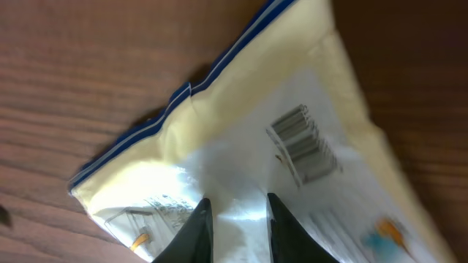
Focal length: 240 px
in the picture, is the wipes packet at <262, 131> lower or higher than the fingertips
The wipes packet at <262, 131> is higher in the picture.
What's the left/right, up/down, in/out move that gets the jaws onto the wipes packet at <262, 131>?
1.5 cm right, 2.3 cm up and 3.3 cm forward, relative to the hand.
